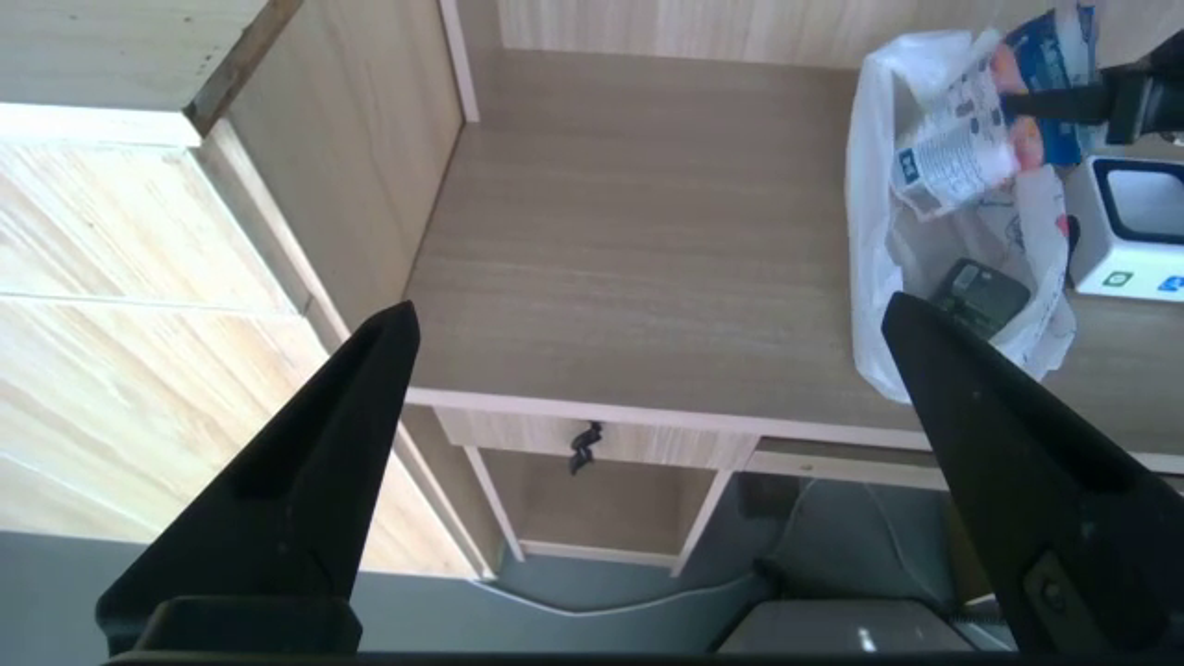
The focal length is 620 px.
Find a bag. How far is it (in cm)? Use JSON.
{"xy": [1005, 232], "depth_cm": 52.5}
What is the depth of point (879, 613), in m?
1.01
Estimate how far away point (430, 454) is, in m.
0.63
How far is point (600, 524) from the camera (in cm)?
99.6
